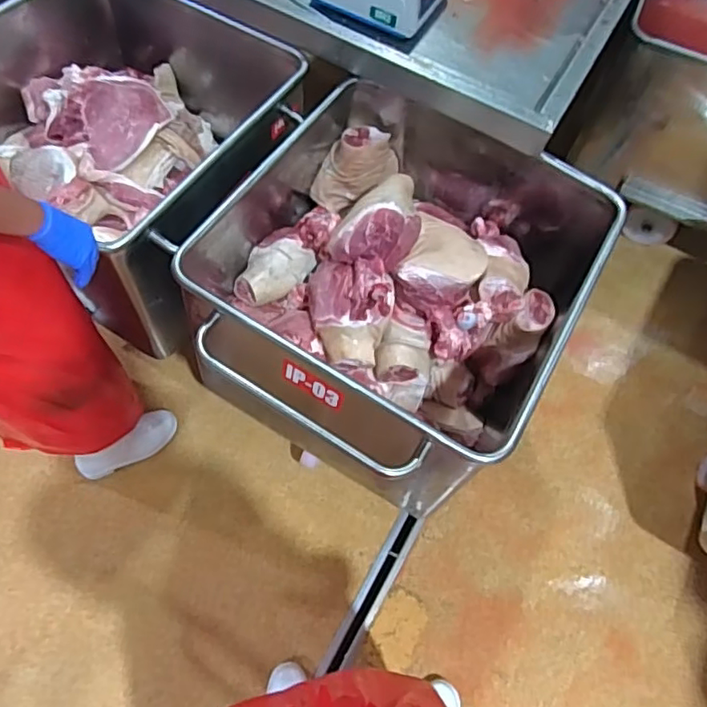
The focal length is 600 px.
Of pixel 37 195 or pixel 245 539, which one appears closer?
pixel 37 195

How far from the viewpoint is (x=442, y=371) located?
1295 millimetres

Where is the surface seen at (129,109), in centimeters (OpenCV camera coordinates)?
(-51.6, -56.0, 131.2)

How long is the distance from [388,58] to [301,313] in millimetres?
552

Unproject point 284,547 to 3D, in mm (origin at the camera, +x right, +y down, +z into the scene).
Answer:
(-172, 467, 1432)

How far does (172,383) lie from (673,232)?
5.243 ft

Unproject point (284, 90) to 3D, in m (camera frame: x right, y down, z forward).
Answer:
(-0.146, -0.543, 1.211)

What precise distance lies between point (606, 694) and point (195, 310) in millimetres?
1220

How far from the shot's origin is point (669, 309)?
6.437 ft

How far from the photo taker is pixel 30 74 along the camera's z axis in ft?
4.57

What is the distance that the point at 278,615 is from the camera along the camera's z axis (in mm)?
1370

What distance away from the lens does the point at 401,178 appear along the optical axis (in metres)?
1.24

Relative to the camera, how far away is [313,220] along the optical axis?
123.8 centimetres

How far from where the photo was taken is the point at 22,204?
0.73 meters

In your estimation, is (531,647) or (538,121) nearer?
(538,121)

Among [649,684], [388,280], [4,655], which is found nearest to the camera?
[388,280]

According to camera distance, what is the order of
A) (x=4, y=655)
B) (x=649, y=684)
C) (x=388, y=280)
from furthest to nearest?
(x=649, y=684) → (x=4, y=655) → (x=388, y=280)

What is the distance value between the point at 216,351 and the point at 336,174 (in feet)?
1.64

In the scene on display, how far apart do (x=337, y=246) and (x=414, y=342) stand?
242 millimetres

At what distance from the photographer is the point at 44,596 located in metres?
1.32

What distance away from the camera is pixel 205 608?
1361 mm

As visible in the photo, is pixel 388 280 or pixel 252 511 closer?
pixel 388 280

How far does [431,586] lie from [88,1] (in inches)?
63.79
